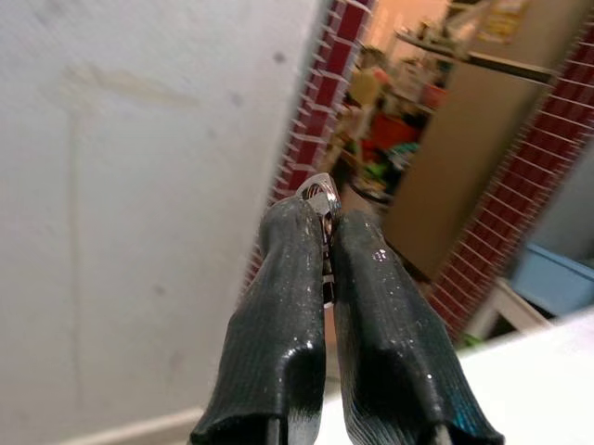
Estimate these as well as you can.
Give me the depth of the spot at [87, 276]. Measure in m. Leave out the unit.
0.613
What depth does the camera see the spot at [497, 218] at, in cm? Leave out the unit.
118.6
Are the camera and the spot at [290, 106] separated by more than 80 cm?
No.
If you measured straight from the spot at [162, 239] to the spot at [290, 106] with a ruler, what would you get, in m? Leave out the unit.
0.309
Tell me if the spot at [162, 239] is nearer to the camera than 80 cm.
Yes.
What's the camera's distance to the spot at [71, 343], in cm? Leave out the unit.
66.0
